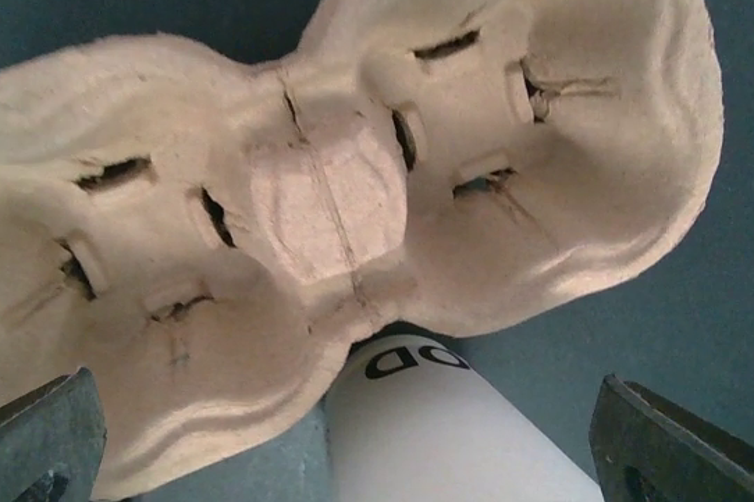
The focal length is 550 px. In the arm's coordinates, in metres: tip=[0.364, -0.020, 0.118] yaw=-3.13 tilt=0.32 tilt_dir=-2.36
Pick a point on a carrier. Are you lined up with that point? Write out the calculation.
Carrier: pixel (316, 188)
Where the gripper would land: (307, 303)
Error right in the picture: about 0.001 m
Error up in the picture: about 0.033 m
Picture right, in the arm's axes = (cos(yaw), sin(yaw)) = (cos(-3.13), sin(-3.13)) = (-1.000, -0.012)
Picture up, in the arm's axes = (-sin(yaw), cos(yaw)) = (0.012, -1.000)
Move = error right * picture right + error up * picture up = 0.001 * (-1.000, -0.012) + 0.033 * (0.012, -1.000) = (-0.001, -0.033) m
Target = tip + move = (0.364, -0.020) + (-0.001, -0.033) = (0.363, -0.053) m
Distance to move = sqrt((-0.001)^2 + (-0.033)^2) = 0.033 m
Lined up (within 0.02 m)? 0.033 >= 0.02, so no
